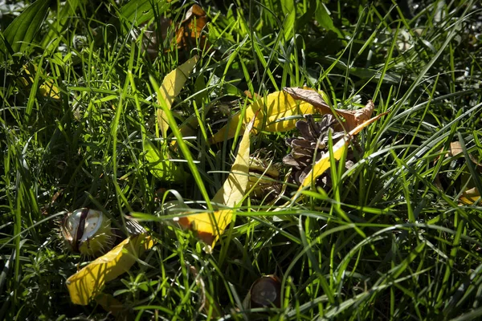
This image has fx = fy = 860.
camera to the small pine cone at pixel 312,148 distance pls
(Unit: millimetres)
That's 764 mm.
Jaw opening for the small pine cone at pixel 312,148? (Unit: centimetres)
Probably around 6.3 cm.
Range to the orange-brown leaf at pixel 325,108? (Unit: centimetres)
That's 79.7 cm.
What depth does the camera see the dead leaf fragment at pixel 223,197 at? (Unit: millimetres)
Roughly 761 mm from the viewpoint.
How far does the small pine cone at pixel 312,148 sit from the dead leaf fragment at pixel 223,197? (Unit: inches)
~3.6 in
